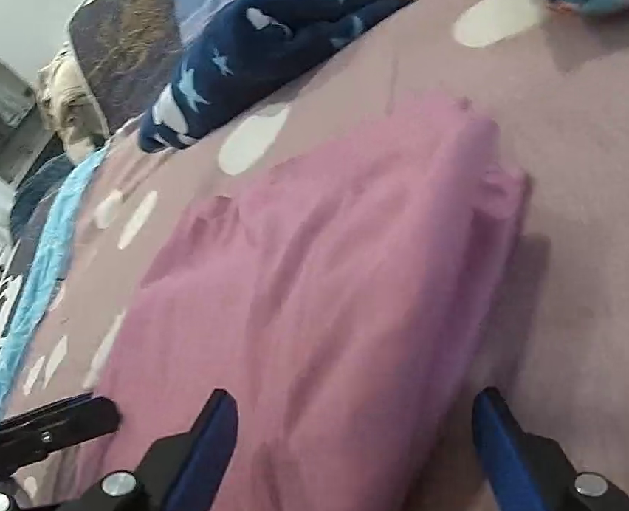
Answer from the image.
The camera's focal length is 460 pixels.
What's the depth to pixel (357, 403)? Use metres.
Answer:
Pixel (357, 403) sits about 0.098m away.
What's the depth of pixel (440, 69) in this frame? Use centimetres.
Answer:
That's 20.7cm.
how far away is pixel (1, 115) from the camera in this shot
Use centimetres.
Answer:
About 319.1cm.
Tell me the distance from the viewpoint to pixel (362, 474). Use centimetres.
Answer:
Depth: 9.3cm.
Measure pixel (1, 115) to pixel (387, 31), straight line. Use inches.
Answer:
It's about 166.5in.
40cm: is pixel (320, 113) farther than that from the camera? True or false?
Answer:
false
